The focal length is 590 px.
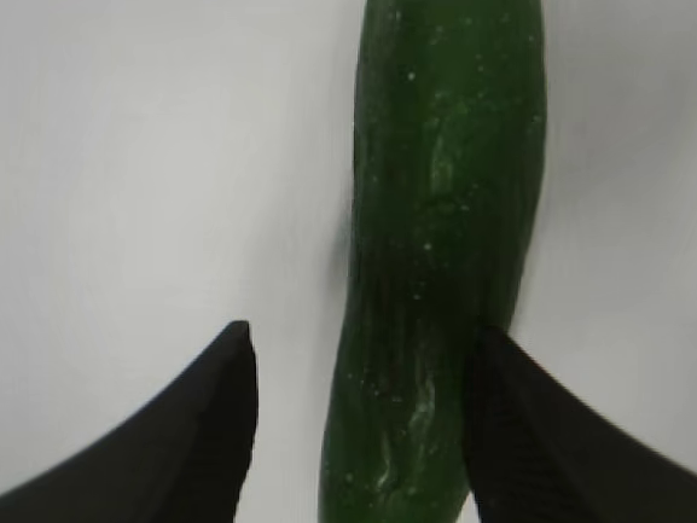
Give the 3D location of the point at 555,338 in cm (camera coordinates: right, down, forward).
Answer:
(5.9, 2.2, 16.9)

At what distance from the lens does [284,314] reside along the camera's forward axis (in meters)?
0.169

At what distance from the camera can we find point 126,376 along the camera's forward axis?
176 millimetres

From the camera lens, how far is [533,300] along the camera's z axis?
16.6 centimetres

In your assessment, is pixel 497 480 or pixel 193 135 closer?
pixel 497 480

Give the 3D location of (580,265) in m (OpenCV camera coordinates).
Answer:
(0.064, 0.001, 0.162)

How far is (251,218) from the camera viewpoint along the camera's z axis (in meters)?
0.162

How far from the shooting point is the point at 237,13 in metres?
0.147

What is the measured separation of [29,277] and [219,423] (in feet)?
0.340

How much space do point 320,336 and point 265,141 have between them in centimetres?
5.7

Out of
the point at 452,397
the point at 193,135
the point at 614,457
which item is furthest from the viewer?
the point at 193,135

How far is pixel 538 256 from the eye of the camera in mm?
162

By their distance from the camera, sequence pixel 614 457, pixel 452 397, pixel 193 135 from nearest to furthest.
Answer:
pixel 614 457, pixel 452 397, pixel 193 135

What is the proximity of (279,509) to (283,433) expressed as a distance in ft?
0.087

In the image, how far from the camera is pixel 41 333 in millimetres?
173

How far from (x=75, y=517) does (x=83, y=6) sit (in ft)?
0.425

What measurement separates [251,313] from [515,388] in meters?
0.095

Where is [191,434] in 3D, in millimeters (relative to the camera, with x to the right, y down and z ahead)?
(-21, 23, 80)

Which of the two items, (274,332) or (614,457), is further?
(274,332)

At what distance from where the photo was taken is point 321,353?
17.2cm

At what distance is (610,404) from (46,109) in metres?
0.175

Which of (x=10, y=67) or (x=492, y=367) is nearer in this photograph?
(x=492, y=367)

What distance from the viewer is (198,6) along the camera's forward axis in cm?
14.7
